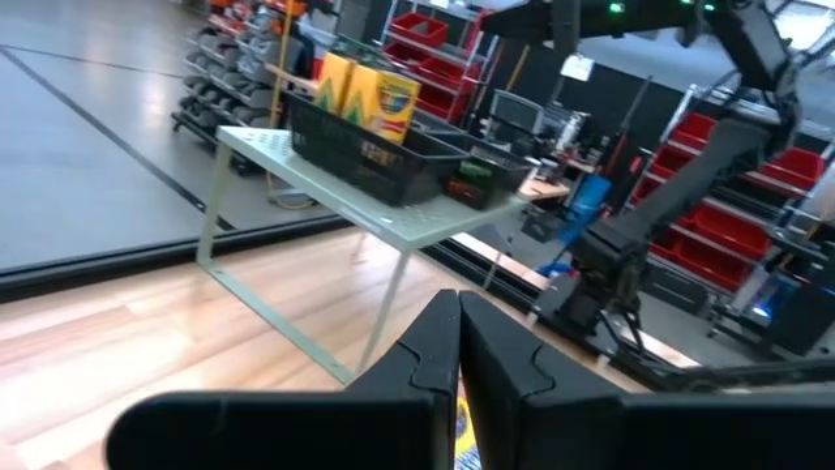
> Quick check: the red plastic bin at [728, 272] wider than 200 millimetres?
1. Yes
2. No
1.
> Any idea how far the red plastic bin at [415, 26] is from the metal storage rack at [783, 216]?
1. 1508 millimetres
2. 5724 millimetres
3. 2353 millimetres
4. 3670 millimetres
4.
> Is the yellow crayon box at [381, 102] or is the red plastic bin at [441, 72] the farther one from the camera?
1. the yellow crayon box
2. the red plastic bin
2.
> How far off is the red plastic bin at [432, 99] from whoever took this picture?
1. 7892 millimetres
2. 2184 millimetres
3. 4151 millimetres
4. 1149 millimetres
3.
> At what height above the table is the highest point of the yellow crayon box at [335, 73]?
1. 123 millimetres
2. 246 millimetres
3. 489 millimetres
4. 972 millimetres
2.
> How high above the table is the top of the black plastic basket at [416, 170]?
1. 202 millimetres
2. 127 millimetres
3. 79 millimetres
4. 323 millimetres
1.
